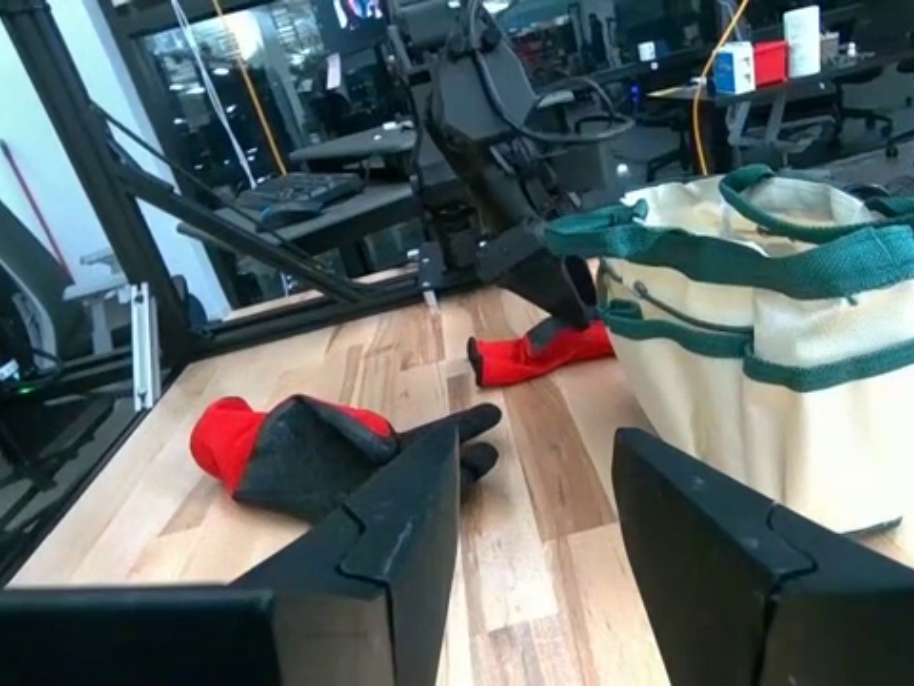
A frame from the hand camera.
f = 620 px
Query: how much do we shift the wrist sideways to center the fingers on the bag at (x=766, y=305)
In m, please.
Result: 0.097 right
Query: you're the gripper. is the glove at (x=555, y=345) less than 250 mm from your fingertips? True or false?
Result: false
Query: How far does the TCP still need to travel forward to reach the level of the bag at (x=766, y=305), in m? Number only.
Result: 0.129
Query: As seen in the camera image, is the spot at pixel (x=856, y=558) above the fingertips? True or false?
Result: false
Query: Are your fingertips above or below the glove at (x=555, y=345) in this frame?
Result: below
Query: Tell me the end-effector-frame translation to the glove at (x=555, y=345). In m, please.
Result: 0.047 right; 0.122 down; 0.375 forward
